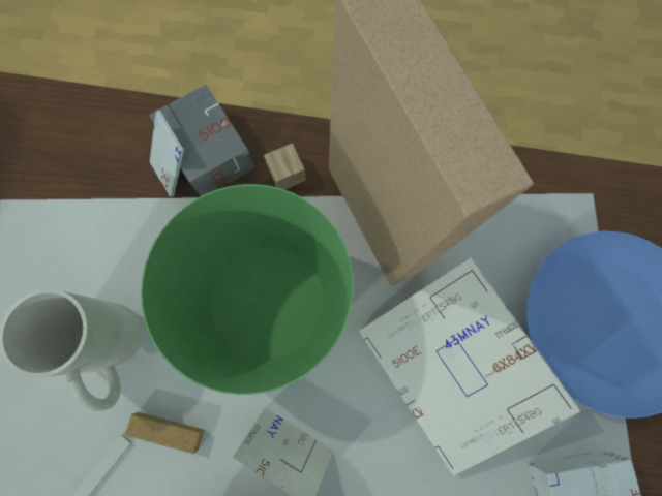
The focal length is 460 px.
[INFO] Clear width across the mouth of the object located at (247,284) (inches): 6.0
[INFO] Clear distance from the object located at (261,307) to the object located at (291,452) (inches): 1.7
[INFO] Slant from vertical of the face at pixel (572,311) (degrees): 90
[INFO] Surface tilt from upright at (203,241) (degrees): 9
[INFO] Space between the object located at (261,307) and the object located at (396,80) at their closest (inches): 1.6
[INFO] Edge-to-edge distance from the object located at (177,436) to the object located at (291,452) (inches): 1.5
